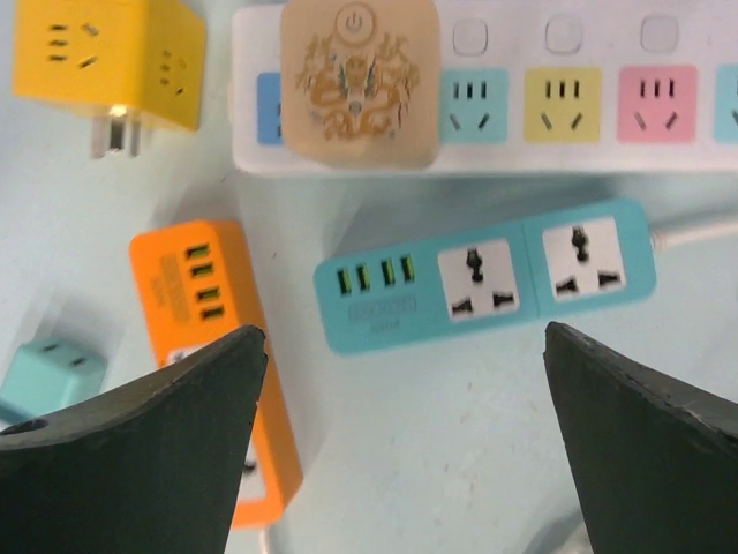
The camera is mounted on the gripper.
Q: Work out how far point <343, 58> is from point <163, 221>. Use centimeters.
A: 15.9 centimeters
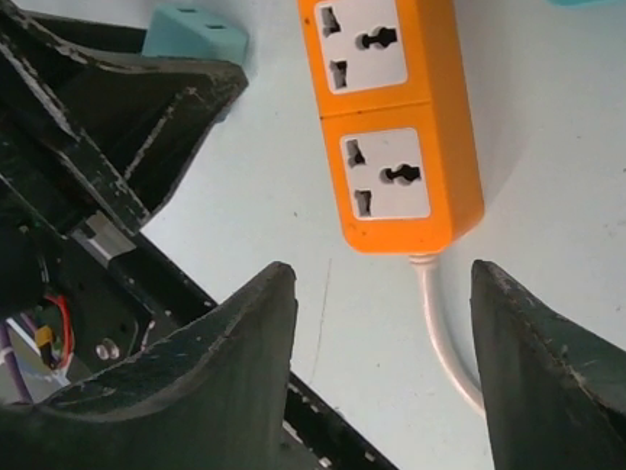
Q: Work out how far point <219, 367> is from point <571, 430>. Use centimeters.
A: 4.5 centimeters
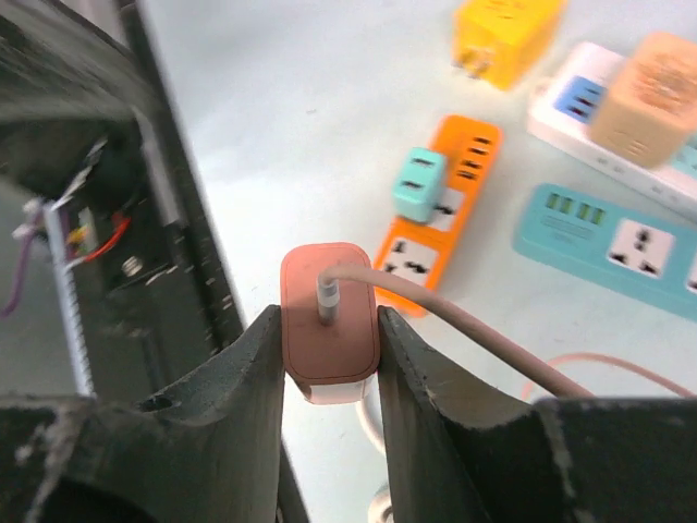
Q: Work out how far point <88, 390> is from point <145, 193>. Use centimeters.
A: 18.6 centimeters
